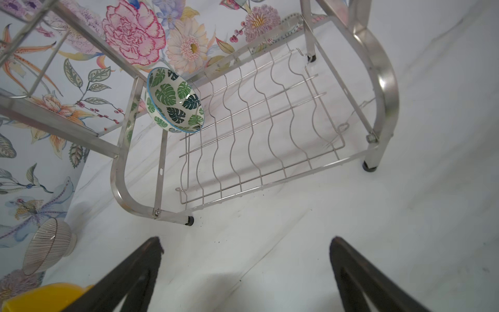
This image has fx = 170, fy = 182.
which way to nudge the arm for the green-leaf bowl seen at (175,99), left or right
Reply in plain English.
From the hand's current position, the green-leaf bowl seen at (175,99) is to the left.
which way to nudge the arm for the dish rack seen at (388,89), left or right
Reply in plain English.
From the hand's current position, the dish rack seen at (388,89) is to the right.
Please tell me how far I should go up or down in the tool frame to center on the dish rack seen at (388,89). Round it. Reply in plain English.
The TCP, moving up or down in the end effector's frame to center on the dish rack seen at (388,89), needs to go 7 centimetres up.
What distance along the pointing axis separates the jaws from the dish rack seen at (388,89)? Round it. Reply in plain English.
The dish rack seen at (388,89) lies ahead of the gripper tips, along the gripper axis, by 8 centimetres.
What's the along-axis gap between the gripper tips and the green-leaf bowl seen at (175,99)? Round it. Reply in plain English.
The remaining forward travel before the fingers are even with the green-leaf bowl seen at (175,99) is 31 centimetres.
